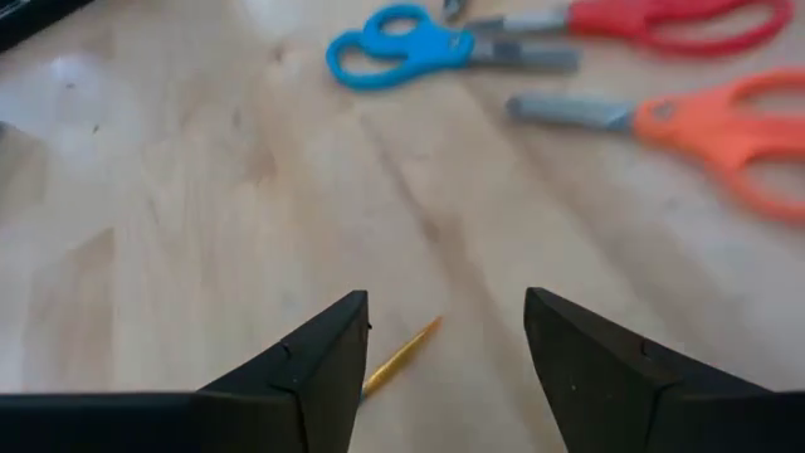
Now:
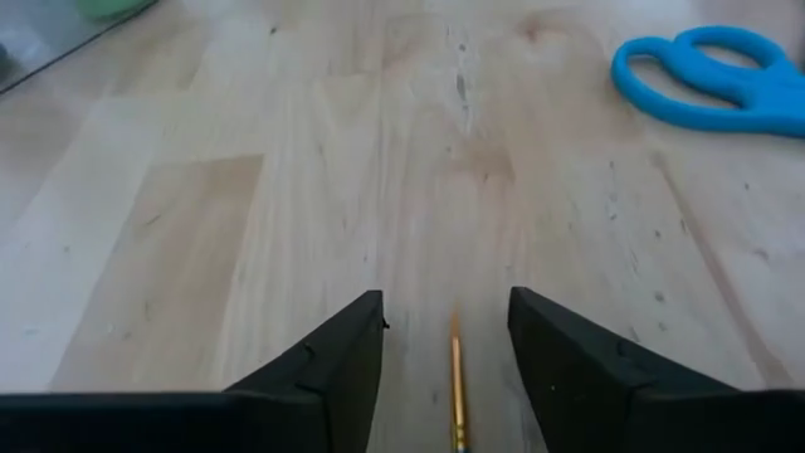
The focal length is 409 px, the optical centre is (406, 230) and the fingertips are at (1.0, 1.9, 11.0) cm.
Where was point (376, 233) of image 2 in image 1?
[198, 251]
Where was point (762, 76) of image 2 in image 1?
[414, 33]
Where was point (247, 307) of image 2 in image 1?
[127, 339]
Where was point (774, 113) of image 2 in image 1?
[421, 58]
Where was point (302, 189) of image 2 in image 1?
[145, 240]
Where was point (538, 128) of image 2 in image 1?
[289, 130]
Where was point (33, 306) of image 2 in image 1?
out of view
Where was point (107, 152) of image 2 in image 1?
out of view
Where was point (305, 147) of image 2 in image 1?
[140, 209]
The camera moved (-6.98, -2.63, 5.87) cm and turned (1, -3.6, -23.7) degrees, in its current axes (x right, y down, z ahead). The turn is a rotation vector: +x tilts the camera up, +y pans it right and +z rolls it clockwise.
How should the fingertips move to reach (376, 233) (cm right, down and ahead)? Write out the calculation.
Same point in image 1: (198, 251)
Lens distortion: small
With the camera's turn undone = (198, 251) rotated by (-1, 3.6, 23.7) degrees = (236, 180)
Parallax in x = 236 - 376 = -140 px
Pixels from centre = 236 - 406 = -170 px
Depth = (focal length * move right - pixels from centre * move ahead) / parallax = (409 * (-6.98) - (-170) * 5.87) / (-140) = (-2854.82 - (-997.9)) / (-140) = -1856.92 / (-140) = 13.3 cm
Right of the camera = (x - centre x) * depth / focal length = (376 - 406) * 13.3 / 409 = -1.0 cm
Down from the camera = (y - centre y) * depth / focal length = (233 - 230) * 13.3 / 409 = 0.1 cm
Offset = (right, down, depth) - fingertips = (-1.0, 0.1, 13.3) - (1.0, 1.9, 11.0) = (-2.0, -1.8, 2.3) cm
Between the fingers? no
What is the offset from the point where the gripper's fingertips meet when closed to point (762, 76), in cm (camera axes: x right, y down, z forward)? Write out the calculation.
Same point in image 1: (414, 33)
Lens distortion: small
With the camera's turn undone = (414, 33) rotated by (-1, 3.6, 23.7) degrees = (516, 65)
Parallax in x = 516 - 762 = -246 px
Pixels from centre = 516 - 406 = 110 px
Depth = (focal length * move right - pixels from centre * move ahead) / parallax = (409 * (-6.98) - 110 * 5.87) / (-246) = (-2854.82 - 645.7) / (-246) = -3500.52 / (-246) = 14.2 cm
Right of the camera ~ 12.6 cm
Down from the camera ~ -5.4 cm
Offset = (right, down, depth) - fingertips = (12.6, -5.4, 14.2) - (1.0, 1.9, 11.0) = (11.6, -7.3, 3.2) cm
Between the fingers? no
